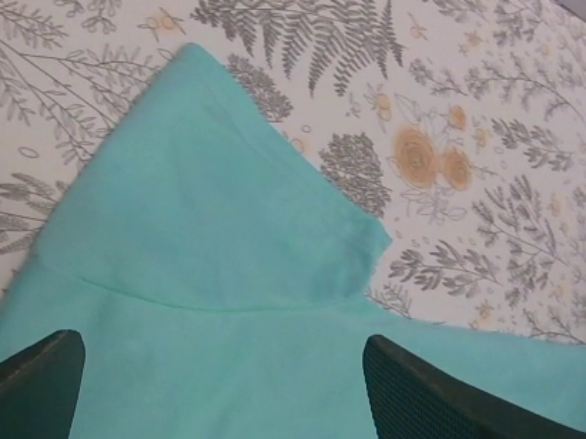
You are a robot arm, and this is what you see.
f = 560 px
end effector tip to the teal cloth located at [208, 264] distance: 13.4 cm
